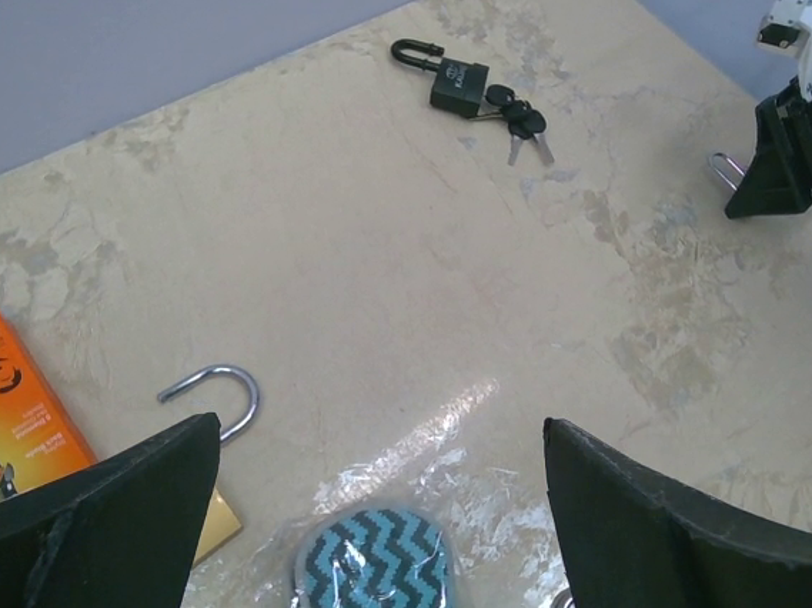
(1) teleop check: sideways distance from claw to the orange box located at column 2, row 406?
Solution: Left: 9.6 in
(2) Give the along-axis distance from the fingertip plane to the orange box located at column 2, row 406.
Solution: 4.6 in
